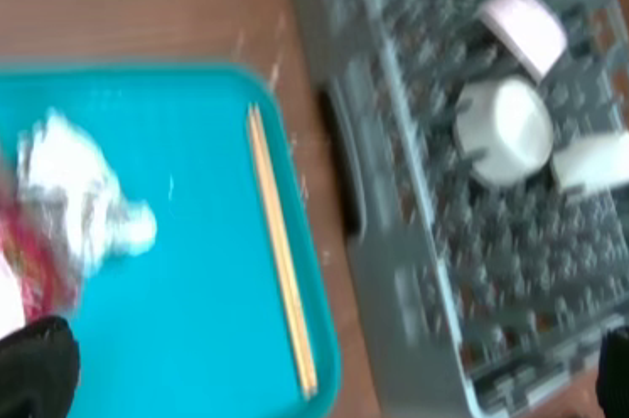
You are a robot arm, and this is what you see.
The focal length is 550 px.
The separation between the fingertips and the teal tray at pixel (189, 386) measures 0.343 m.
